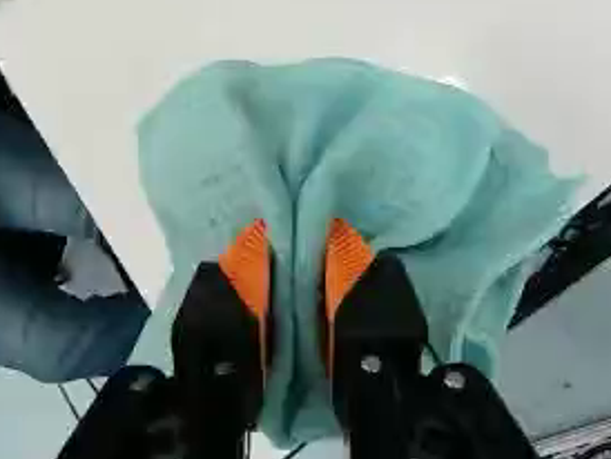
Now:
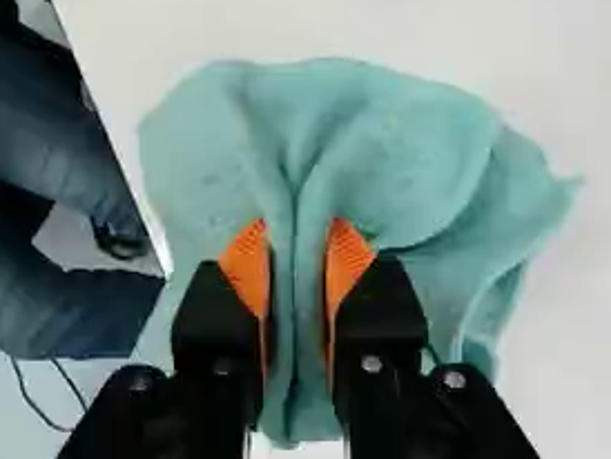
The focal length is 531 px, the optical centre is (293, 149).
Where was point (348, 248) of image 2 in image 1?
moved
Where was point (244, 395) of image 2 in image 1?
on the gripper
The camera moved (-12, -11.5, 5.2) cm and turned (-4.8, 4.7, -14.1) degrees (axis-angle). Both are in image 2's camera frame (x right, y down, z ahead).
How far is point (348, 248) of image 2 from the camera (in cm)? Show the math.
Match in image 1: it moved, so can't triangulate
Depth ≈ 14.1 cm
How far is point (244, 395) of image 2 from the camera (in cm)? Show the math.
Match in image 1: it moves with the camera, so can't triangulate
Depth ≈ 11.8 cm
